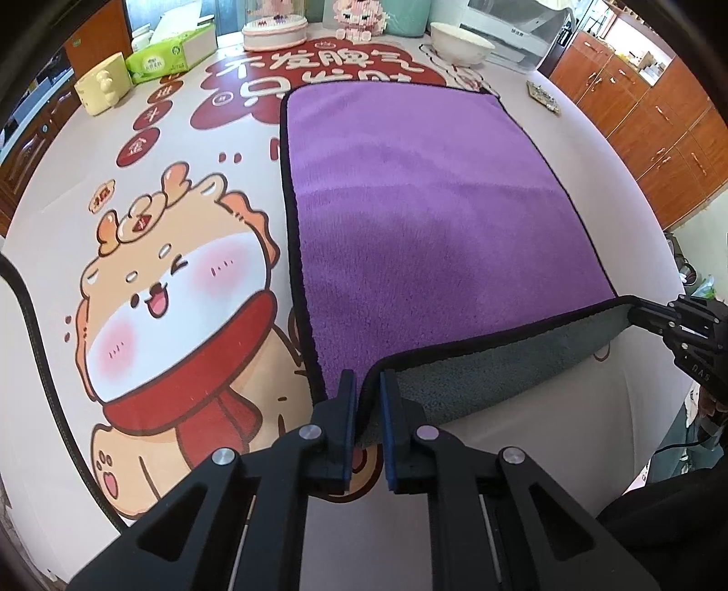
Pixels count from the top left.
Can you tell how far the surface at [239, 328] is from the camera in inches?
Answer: 6.0
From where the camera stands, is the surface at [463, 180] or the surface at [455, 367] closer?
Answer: surface at [455, 367]
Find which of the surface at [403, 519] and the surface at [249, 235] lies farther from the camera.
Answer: surface at [249, 235]
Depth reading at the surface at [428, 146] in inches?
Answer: 8.4
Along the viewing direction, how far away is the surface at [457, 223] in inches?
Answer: 7.5
